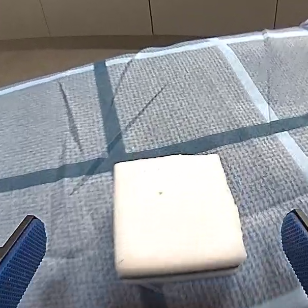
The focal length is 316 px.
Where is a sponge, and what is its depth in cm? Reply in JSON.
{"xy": [175, 213], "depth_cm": 13.4}
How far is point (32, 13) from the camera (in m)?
1.104
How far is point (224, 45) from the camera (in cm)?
26.0
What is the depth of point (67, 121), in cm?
21.2
